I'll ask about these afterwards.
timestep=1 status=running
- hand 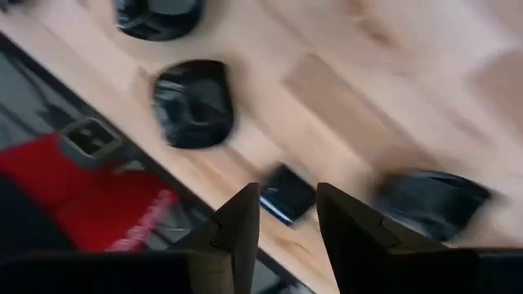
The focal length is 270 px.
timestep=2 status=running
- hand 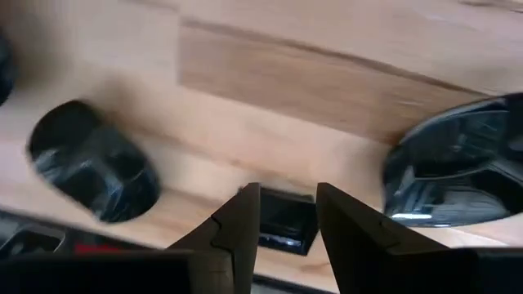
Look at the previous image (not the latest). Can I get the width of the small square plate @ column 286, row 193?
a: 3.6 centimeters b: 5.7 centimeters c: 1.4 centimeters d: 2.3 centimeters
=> b
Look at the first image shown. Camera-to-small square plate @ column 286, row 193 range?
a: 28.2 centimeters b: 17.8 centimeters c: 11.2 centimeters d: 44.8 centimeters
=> a
